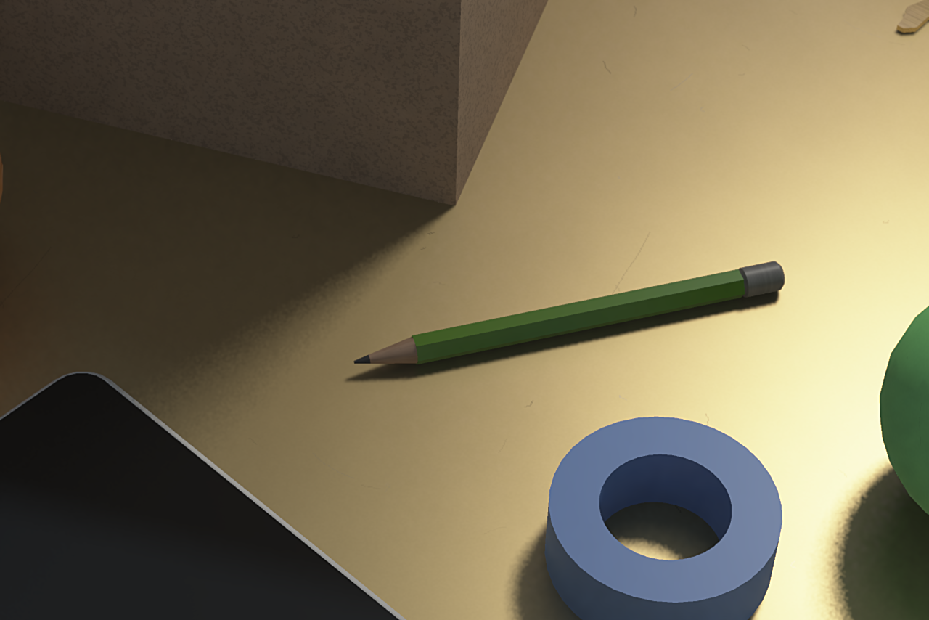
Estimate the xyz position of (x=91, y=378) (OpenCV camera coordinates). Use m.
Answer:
(-0.096, 0.018, 0.551)

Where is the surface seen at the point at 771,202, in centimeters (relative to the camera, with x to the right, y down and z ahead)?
(8.8, -3.1, 61.3)

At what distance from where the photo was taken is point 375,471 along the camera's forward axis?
54.3 centimetres

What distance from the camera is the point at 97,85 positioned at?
61.9 centimetres

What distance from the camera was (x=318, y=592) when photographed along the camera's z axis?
507 mm

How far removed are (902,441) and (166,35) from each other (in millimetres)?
233

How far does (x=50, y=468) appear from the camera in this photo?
0.531 metres

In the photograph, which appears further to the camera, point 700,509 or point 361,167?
point 361,167

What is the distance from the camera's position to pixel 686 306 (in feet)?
1.904

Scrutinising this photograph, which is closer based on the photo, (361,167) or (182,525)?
(182,525)

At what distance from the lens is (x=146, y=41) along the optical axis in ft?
1.970

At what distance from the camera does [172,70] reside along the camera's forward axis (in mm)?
605

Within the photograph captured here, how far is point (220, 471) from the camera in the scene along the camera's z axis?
53.2cm

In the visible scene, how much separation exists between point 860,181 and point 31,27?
0.795 ft

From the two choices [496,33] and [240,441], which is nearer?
[240,441]

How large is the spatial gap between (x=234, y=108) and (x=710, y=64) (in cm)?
14.9
